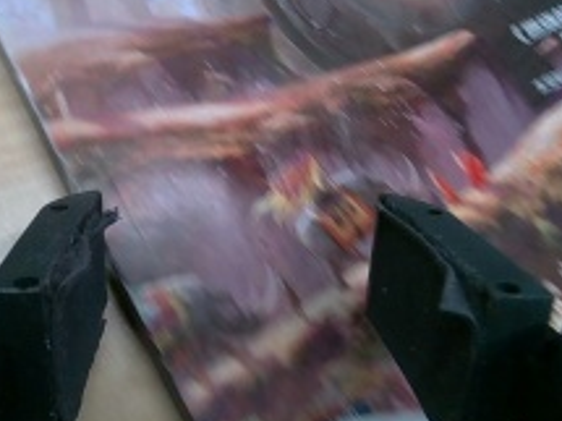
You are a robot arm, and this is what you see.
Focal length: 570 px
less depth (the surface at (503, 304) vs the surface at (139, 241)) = surface at (503, 304)
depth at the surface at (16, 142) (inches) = 4.5
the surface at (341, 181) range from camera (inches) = 4.9
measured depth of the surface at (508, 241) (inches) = 5.6
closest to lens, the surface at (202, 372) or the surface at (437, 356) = surface at (437, 356)
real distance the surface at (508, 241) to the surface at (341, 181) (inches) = 1.8
